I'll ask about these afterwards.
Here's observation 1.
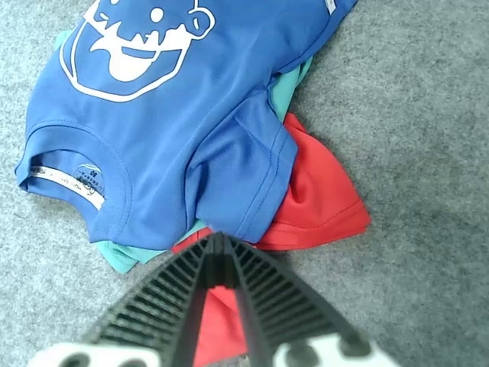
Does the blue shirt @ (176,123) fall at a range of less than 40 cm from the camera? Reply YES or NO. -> YES
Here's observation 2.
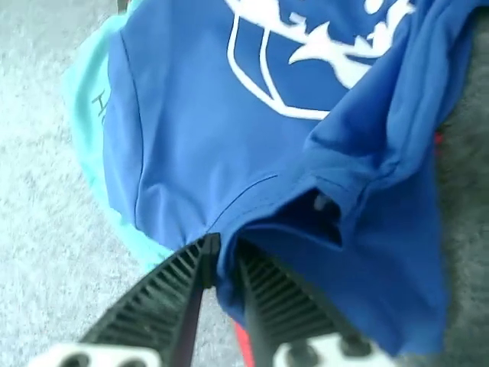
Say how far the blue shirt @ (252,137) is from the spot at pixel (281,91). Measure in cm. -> I get 3.0 cm.
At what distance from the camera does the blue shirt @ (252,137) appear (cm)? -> Roughly 18.8 cm.
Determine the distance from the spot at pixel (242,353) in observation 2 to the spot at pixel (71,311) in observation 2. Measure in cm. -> Around 17.0 cm, point to point.
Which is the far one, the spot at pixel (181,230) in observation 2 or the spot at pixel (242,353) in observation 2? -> The spot at pixel (242,353) in observation 2, I'd say.
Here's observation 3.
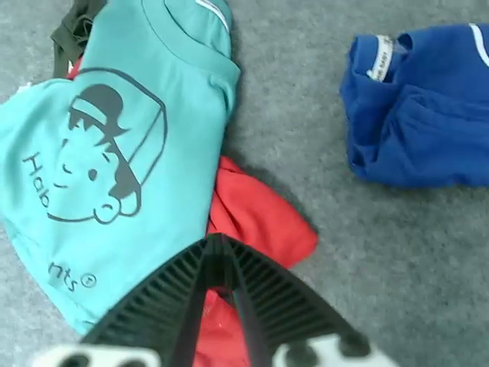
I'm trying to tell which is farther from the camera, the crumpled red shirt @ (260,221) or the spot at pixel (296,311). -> My answer is the crumpled red shirt @ (260,221).
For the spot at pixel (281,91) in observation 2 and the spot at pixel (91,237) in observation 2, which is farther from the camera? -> That would be the spot at pixel (91,237) in observation 2.
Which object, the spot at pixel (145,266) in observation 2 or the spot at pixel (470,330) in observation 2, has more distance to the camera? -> It would be the spot at pixel (145,266) in observation 2.
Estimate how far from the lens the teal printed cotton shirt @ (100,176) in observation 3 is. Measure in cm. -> I'd estimate 27.4 cm.
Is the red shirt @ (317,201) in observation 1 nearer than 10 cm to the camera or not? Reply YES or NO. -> NO
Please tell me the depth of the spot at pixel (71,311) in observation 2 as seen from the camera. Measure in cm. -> I'd estimate 30.8 cm.
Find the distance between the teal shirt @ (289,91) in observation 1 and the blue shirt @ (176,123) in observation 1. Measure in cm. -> 8.6 cm or so.
